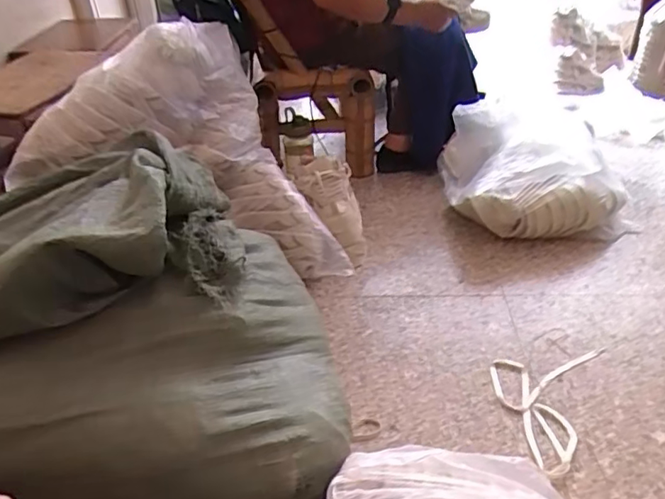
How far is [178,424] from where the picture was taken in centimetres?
69.8

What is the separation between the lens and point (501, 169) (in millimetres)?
1399

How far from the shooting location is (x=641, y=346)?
3.653 feet

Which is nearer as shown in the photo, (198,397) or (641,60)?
(198,397)

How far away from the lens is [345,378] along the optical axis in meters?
1.061

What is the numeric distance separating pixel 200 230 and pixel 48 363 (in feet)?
0.823

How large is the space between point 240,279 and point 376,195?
874 millimetres

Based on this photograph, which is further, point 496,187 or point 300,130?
point 300,130

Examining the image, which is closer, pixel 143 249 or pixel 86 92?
pixel 143 249

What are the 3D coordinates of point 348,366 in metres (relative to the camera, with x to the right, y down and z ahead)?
(0.030, 0.222, 1.087)

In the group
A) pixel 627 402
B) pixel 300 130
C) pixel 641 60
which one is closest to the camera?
pixel 627 402

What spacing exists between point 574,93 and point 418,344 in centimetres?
139.3

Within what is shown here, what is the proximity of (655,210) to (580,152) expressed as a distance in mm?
278

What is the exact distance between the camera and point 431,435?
96.6 centimetres

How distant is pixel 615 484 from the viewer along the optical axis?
881mm

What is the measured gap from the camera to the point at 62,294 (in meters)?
0.683

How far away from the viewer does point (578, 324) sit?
46.19 inches

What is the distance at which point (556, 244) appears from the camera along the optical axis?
4.566 ft

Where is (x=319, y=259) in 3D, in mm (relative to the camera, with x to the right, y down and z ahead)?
(-27, 20, 1190)

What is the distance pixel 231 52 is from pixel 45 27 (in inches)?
19.12

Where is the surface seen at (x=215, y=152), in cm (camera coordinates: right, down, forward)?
(-22.4, -18.6, 109.5)

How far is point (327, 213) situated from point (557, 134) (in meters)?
0.666

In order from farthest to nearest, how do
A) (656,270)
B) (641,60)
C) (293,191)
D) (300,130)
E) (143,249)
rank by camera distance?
(641,60), (300,130), (656,270), (293,191), (143,249)
